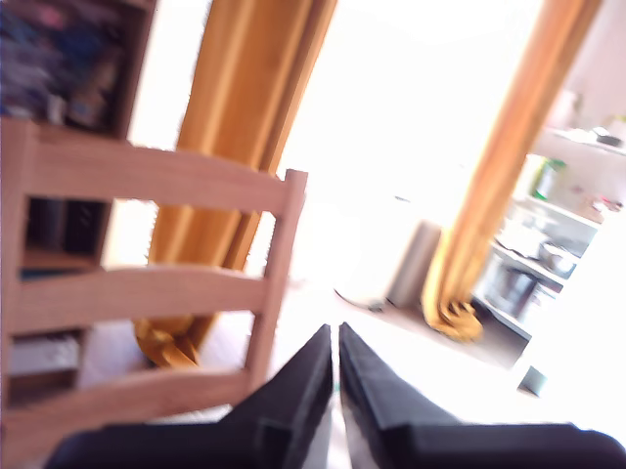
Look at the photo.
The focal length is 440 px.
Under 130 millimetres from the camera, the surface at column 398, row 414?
Yes.

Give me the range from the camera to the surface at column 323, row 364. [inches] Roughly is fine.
4 inches.

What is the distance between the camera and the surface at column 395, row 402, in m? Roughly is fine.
0.08 metres.

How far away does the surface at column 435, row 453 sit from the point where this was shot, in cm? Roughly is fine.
5 centimetres.

